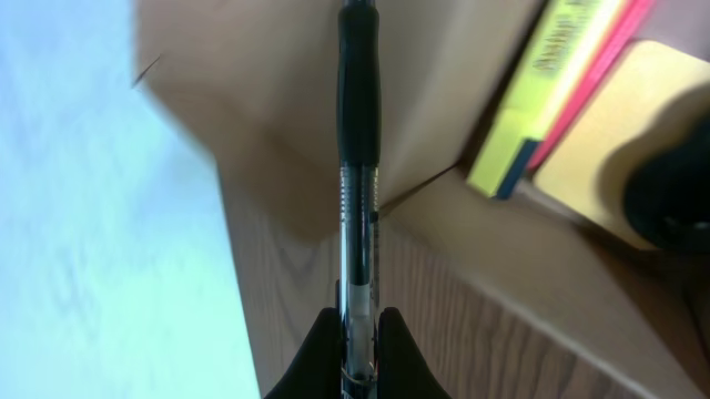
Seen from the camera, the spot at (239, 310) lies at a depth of 0.422 metres.
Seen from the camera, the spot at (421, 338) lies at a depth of 0.286 metres.
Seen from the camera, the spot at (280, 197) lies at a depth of 0.150 metres.
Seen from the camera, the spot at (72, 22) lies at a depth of 0.264 metres.
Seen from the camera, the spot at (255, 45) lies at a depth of 0.179 metres.
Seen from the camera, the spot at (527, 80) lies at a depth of 0.159 metres.
